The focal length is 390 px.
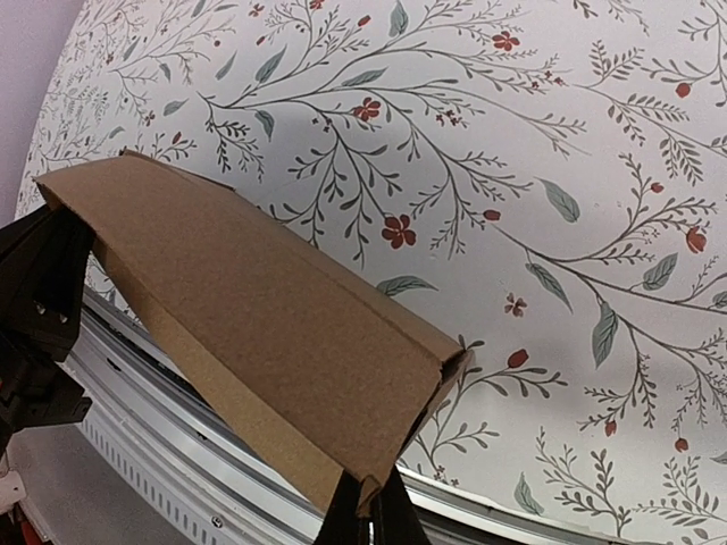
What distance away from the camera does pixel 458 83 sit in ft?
0.617

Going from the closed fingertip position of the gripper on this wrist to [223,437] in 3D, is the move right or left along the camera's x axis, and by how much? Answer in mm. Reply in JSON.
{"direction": "left", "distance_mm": 100}

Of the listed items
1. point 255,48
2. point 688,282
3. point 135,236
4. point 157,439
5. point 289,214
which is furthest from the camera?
point 157,439

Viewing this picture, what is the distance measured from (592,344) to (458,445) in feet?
0.275

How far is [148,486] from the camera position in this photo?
27.5cm

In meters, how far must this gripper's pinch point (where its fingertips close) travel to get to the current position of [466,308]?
0.108

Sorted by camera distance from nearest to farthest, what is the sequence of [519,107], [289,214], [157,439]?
[519,107] < [289,214] < [157,439]

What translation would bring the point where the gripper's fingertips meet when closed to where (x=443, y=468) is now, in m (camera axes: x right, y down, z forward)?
(0.040, 0.052, 0.090)

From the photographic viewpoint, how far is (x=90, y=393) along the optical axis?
1.031ft

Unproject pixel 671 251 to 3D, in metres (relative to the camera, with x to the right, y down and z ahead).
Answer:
(0.146, -0.009, 0.144)

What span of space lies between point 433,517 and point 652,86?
0.701ft

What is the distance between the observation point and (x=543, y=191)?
0.170 m

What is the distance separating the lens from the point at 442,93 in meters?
0.191

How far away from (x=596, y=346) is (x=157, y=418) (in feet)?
1.024

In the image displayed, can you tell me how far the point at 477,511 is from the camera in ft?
0.579

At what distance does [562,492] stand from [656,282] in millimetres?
114

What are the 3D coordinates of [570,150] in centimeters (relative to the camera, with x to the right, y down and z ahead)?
(10.1, -5.8, 16.5)

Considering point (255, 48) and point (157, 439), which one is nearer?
point (255, 48)

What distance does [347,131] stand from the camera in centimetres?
21.2

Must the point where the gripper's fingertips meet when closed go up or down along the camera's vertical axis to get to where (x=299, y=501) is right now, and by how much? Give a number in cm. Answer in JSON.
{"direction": "down", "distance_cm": 9.5}

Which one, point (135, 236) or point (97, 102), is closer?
point (135, 236)

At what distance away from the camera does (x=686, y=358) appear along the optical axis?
13.9 cm

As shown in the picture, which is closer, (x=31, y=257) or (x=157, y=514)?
(x=31, y=257)

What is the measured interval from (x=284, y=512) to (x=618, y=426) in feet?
0.682

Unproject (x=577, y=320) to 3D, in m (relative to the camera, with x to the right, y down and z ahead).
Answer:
(0.100, 0.024, 0.162)

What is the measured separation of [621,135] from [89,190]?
23.9 cm

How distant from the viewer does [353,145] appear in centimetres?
21.0
